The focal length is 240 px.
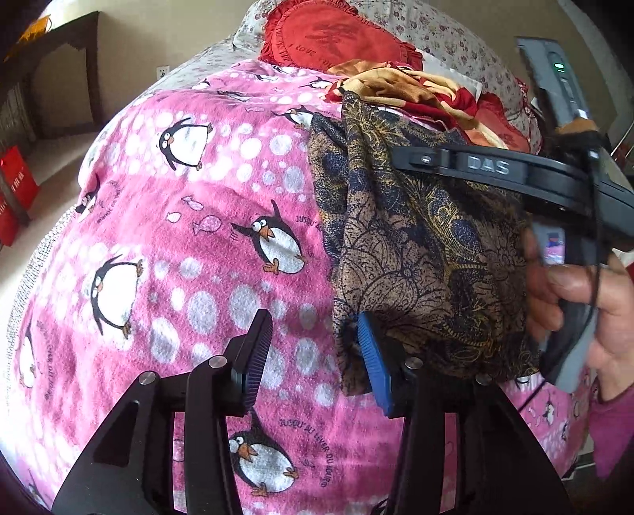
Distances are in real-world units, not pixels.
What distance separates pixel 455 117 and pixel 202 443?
1.372 ft

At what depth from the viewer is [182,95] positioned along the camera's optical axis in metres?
0.182

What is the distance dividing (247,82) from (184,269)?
1.123ft

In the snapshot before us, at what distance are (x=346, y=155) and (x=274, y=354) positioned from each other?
0.489 ft

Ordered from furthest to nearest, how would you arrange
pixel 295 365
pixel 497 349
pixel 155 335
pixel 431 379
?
pixel 497 349 → pixel 295 365 → pixel 155 335 → pixel 431 379

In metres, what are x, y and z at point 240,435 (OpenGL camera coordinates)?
(-0.039, -0.094, -0.101)

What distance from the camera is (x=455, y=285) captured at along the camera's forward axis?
154 mm

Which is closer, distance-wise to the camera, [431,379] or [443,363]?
[431,379]

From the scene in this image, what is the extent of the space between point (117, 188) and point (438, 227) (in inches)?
10.67

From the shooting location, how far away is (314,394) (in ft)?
0.421

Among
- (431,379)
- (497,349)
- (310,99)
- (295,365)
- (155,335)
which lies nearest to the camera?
(431,379)

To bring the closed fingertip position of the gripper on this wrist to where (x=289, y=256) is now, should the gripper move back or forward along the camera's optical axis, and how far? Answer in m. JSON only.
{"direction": "forward", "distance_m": 0.027}

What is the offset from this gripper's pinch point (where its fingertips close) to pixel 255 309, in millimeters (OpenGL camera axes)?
(-33, 6, -4)

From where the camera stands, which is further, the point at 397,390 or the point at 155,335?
the point at 155,335

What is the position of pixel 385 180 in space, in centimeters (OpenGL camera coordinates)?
(5.1, 5.6, -16.2)

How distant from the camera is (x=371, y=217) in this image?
0.147m

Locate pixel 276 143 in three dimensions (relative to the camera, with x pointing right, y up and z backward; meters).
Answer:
(-0.030, 0.095, -0.183)

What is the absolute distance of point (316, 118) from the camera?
0.570 feet

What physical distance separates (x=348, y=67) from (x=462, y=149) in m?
0.474

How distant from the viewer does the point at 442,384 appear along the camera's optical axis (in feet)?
0.213

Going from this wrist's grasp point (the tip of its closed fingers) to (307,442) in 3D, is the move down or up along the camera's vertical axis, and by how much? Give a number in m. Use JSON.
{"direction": "down", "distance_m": 0.072}

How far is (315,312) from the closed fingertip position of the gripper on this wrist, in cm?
1.8

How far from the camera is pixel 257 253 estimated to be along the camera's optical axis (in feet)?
0.495

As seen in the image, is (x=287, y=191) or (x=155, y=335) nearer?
(x=155, y=335)

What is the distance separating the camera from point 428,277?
148 mm

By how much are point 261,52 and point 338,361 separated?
74.1 cm

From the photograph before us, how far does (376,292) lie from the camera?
138mm
